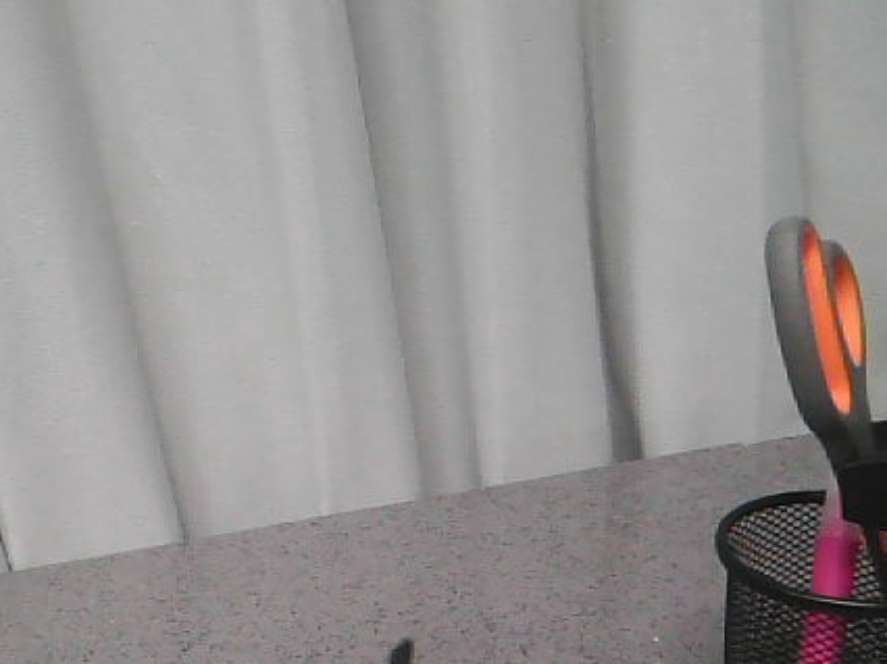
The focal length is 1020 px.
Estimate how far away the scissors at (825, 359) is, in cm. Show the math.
True size ≈ 8.0 cm
Opposite edges: (804, 219), (842, 464)
Size in the image = √((842 − 804)² + (464 − 219)²) = 248 px
Distance = focal length × true size ÷ size in the image = 1020 × 8.0 ÷ 248 = 32.9 cm
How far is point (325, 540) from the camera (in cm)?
63.3
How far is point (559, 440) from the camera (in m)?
0.681
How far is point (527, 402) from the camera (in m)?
0.661
